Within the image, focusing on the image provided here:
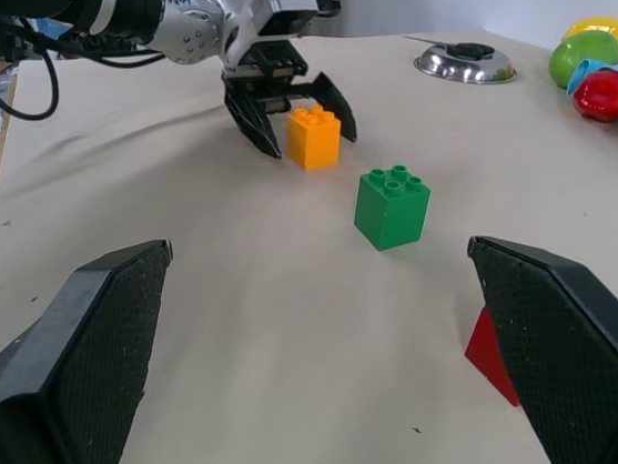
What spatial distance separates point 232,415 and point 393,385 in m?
0.074

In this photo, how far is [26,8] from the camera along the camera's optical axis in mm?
279

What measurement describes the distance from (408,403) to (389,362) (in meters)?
0.023

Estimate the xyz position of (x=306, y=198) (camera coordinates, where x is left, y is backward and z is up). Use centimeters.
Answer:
(0.2, -33.7, 2.6)

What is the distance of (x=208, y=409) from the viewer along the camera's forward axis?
194 mm

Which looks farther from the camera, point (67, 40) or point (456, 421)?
point (67, 40)

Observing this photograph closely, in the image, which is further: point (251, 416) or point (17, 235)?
point (17, 235)

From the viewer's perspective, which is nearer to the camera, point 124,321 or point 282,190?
point 124,321

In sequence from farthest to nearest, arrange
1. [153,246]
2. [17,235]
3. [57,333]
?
[17,235]
[153,246]
[57,333]

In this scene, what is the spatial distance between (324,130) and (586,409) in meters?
0.304

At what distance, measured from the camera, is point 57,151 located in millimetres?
388

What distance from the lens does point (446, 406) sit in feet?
0.650

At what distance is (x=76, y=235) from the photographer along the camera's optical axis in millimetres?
294

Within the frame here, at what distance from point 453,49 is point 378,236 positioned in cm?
47.1

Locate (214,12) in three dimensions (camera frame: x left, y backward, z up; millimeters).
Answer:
(84, -381, 196)

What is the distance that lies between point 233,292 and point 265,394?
0.070 metres

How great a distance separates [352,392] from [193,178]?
224mm

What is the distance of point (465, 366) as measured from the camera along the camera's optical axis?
21.6 cm

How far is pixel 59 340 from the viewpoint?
6.1 cm

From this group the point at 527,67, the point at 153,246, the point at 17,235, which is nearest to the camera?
the point at 153,246

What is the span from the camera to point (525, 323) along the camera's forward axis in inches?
3.25

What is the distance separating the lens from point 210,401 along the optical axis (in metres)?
0.197

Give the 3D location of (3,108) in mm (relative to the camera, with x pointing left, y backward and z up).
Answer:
(270, -376, 110)
